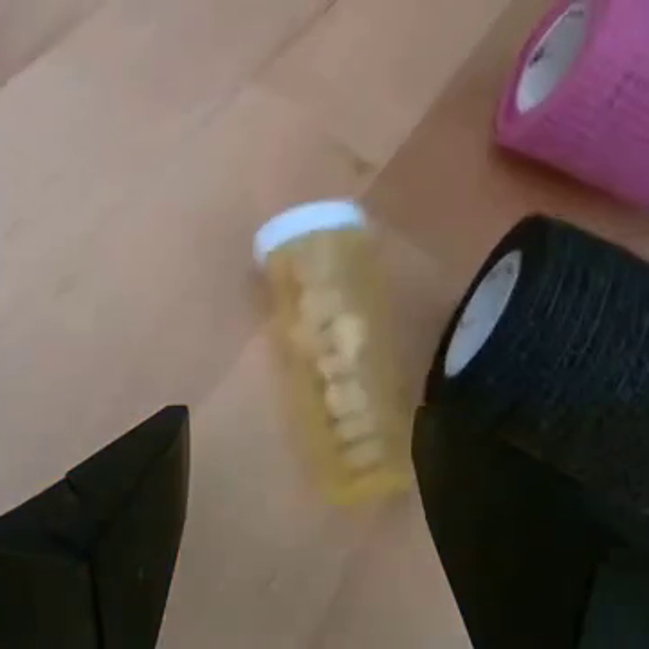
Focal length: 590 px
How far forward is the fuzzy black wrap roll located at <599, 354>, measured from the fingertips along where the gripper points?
Roughly 1.2 cm
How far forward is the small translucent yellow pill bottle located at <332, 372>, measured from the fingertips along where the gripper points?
Roughly 3.2 cm
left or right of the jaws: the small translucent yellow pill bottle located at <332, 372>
Right
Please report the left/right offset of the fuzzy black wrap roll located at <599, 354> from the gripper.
6.1 cm to the right
